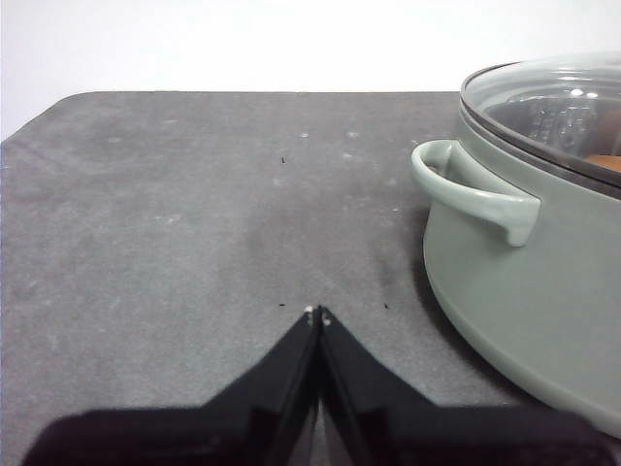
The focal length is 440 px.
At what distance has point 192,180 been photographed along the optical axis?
460 mm

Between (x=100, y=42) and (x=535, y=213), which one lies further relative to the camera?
(x=100, y=42)

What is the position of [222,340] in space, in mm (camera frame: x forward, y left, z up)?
(277, 60, -67)

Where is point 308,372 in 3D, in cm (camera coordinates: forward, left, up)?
(10.2, 0.2, -3.2)

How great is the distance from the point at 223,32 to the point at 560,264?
0.643 m

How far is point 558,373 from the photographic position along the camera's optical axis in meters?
0.207

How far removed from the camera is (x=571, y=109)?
0.318 metres

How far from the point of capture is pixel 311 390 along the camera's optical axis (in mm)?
109

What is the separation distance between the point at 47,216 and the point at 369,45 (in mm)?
538

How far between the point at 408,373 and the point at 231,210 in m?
0.226

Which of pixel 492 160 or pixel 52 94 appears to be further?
pixel 52 94

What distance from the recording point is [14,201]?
0.417m

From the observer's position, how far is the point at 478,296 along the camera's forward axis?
234 millimetres

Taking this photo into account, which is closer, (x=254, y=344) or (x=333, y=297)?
(x=254, y=344)

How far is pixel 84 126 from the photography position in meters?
0.587

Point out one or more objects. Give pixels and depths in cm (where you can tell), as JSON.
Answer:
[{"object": "lid", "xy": [554, 98]}, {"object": "pot", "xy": [524, 292], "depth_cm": 20.9}, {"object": "orange-brown potato", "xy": [605, 161]}]

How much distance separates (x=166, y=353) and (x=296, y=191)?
22.1 centimetres

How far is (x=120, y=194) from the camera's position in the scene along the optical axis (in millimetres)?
431
